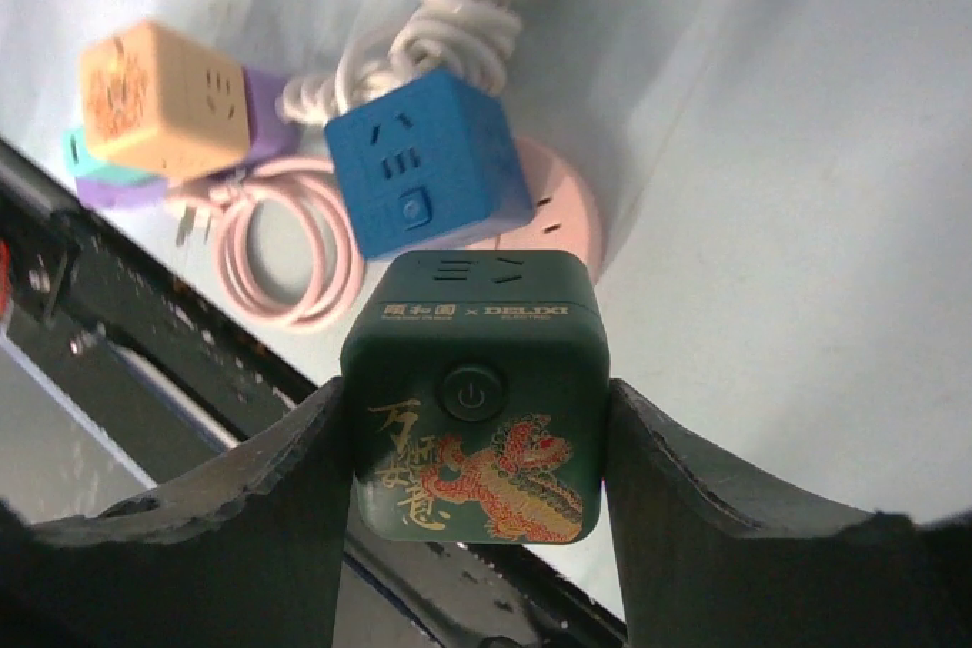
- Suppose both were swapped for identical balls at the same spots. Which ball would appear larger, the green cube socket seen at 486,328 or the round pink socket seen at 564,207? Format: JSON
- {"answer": "the green cube socket"}
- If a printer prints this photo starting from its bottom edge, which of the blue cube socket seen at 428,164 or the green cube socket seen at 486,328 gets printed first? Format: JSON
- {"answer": "the green cube socket"}
